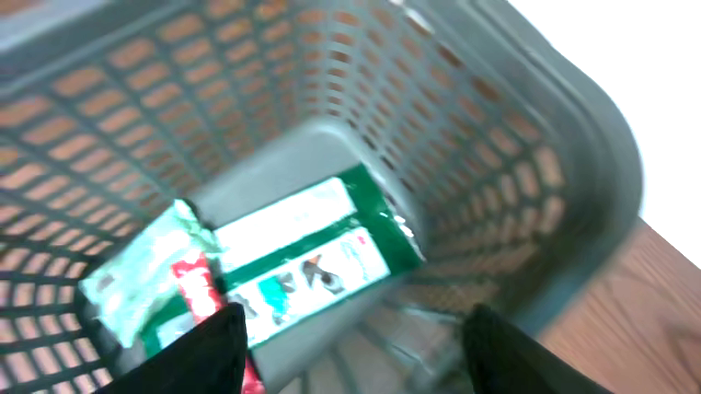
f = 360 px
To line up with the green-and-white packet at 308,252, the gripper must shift left.
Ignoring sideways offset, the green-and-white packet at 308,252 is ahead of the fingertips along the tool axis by 26 cm.
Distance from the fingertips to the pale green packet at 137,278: 34 cm.
